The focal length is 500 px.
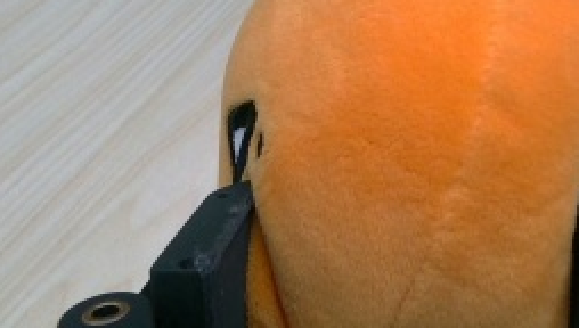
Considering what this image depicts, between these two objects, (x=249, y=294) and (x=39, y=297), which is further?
(x=39, y=297)

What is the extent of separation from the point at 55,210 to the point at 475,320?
0.603ft

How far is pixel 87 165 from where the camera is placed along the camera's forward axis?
22.4cm

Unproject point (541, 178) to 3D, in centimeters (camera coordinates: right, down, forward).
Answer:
(3.8, 0.2, 7.0)

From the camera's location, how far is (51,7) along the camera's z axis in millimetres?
310

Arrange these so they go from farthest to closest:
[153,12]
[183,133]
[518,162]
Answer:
[153,12], [183,133], [518,162]

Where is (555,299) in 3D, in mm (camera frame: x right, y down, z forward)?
(44, 23, 77)

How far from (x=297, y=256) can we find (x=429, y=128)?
1.15 inches

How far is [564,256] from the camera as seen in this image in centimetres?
7.6

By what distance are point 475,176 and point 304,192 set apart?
0.088 ft

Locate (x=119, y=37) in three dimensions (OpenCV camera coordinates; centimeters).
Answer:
(-8.9, -6.7, 28.2)

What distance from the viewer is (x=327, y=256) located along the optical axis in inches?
3.02

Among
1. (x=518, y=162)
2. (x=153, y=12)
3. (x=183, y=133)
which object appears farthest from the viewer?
(x=153, y=12)

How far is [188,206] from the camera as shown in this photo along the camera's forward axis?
0.201m

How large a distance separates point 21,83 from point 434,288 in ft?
0.840

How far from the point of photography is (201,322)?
0.070 m

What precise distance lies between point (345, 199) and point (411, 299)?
18 mm

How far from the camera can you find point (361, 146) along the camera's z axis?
0.075 metres

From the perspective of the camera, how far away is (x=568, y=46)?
0.230ft

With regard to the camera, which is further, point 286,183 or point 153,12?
point 153,12

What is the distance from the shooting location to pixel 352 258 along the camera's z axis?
7.5 cm

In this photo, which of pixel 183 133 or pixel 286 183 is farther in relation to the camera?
pixel 183 133
